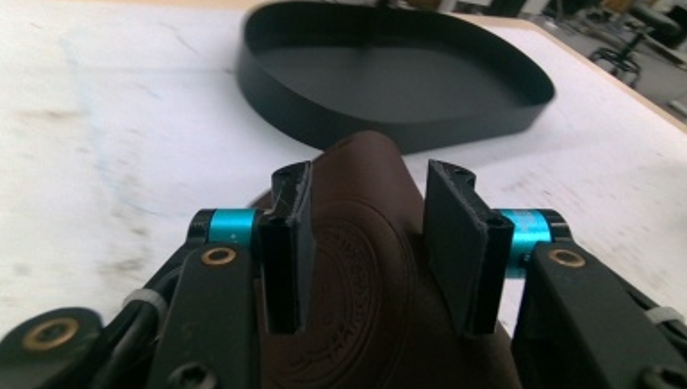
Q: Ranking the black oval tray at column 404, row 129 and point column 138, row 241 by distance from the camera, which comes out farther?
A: black oval tray at column 404, row 129
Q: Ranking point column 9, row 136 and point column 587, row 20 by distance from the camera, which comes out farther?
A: point column 587, row 20
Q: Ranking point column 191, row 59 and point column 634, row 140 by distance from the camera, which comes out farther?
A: point column 634, row 140
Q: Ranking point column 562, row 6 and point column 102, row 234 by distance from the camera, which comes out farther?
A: point column 562, row 6
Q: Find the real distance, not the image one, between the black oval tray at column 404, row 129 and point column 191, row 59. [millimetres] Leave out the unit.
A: 151
